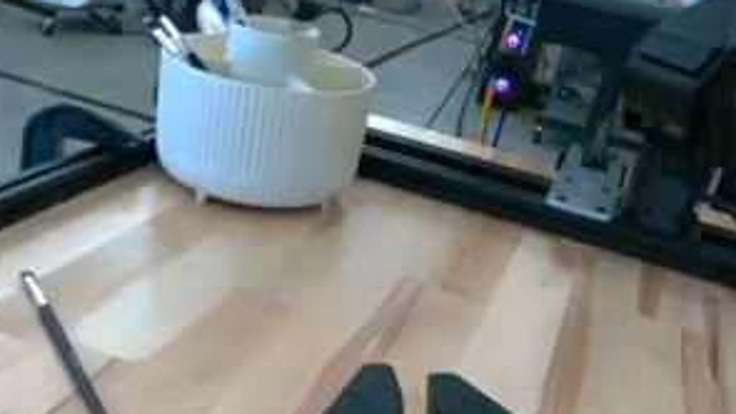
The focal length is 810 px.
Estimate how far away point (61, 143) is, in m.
0.57
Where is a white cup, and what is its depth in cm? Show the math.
Position in the image: (273, 46)
Edges: (227, 44), (313, 58)
Size in pixels = sqrt((313 - 227)^2 + (58 - 44)^2) = 87 px
True size: about 5.8 cm
Distance = focal length * true size / size in pixels = 810 * 5.8 / 87 = 54.0 cm
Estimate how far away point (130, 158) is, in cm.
57.4
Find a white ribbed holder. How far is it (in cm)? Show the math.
Position in the image: (260, 145)
Edges: (158, 129), (365, 129)
Size in pixels = 365 - 158 = 207 px
True size: about 14.1 cm
Distance = focal length * true size / size in pixels = 810 * 14.1 / 207 = 55.2 cm
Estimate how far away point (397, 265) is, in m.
0.52
